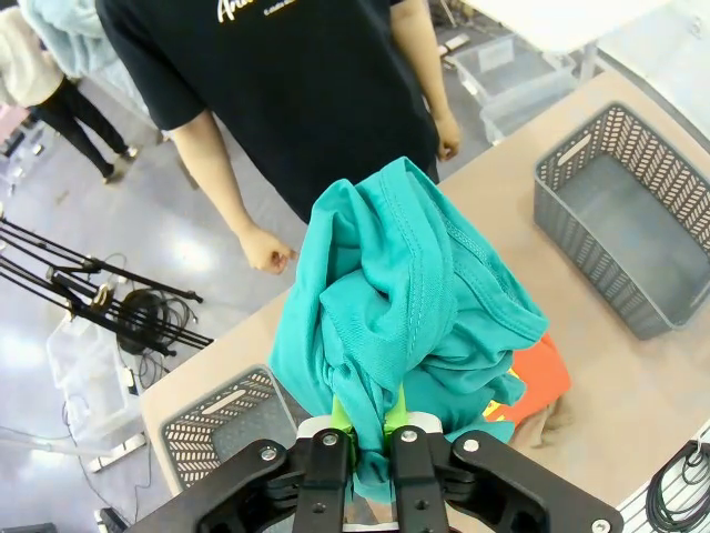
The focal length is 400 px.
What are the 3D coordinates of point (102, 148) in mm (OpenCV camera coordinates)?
(-1954, -922, 2631)

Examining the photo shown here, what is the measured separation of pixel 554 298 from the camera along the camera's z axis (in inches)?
21.52

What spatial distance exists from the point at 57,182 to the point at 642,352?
3.92 meters

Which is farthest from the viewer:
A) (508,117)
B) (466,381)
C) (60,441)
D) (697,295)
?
(60,441)

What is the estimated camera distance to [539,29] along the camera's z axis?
0.75 metres

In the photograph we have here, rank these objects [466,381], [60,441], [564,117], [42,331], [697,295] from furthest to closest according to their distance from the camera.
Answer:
[42,331], [60,441], [564,117], [697,295], [466,381]

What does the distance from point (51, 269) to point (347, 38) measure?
1153 millimetres

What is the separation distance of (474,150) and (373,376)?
1718 mm

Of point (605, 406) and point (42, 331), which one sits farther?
point (42, 331)

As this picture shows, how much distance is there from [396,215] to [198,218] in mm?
2087

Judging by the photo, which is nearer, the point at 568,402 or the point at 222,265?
the point at 568,402

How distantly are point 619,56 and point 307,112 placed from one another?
73.76 inches

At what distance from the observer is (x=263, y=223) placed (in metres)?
1.86

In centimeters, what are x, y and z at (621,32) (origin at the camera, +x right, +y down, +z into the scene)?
(128.0, -111.4, 137.7)

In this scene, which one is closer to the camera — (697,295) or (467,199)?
(697,295)

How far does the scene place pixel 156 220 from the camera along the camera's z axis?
2138 millimetres

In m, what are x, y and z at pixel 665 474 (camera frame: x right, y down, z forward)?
(0.552, 0.368, 0.487)

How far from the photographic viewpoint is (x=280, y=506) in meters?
0.09

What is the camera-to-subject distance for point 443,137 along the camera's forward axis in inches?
29.43

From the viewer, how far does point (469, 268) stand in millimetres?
141

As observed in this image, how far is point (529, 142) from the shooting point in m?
0.65

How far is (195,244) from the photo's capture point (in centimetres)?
196.3

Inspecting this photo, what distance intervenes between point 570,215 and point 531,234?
12.6cm
